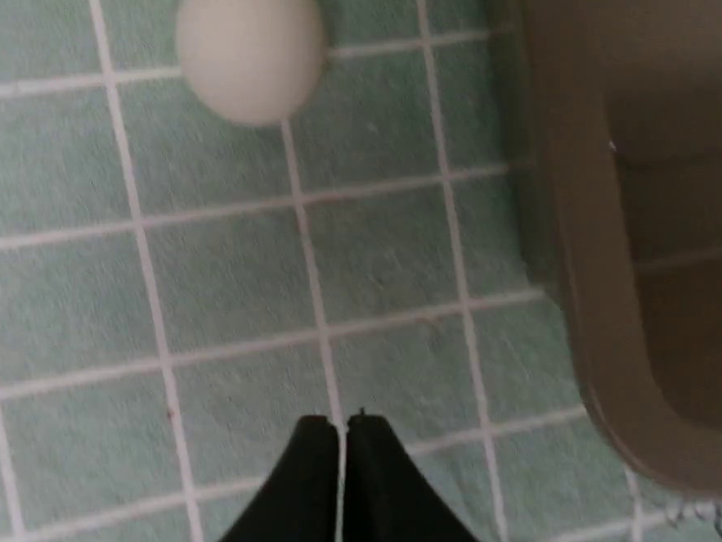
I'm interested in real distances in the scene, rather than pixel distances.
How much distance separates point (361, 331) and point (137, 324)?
0.221 feet

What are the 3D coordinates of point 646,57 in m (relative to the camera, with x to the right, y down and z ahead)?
(0.094, -0.071, 0.252)

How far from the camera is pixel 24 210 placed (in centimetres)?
20.3

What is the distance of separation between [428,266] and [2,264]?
125 millimetres

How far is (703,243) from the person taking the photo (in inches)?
10.19

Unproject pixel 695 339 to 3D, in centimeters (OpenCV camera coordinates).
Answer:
(9.1, 1.9, 20.7)

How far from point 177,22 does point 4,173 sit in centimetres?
6.3

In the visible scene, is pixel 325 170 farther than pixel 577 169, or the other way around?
pixel 325 170

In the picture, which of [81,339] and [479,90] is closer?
[81,339]

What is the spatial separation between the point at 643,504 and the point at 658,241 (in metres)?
0.090

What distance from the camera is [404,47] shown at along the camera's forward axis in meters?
0.230

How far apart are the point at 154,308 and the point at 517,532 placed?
13.8cm

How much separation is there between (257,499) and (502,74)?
18.2cm

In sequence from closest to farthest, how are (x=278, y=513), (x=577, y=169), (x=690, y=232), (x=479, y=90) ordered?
(x=278, y=513) < (x=577, y=169) < (x=479, y=90) < (x=690, y=232)

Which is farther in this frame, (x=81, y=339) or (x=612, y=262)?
(x=81, y=339)

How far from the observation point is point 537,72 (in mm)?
147

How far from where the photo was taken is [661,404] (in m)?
0.153

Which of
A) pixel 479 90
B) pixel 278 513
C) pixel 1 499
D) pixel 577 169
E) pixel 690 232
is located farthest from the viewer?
pixel 690 232

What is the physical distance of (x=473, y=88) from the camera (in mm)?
236

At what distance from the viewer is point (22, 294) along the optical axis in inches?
8.01

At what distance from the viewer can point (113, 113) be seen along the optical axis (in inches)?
8.21

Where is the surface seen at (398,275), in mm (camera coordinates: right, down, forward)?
(12, 1, 232)

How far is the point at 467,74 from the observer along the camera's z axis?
0.235 m
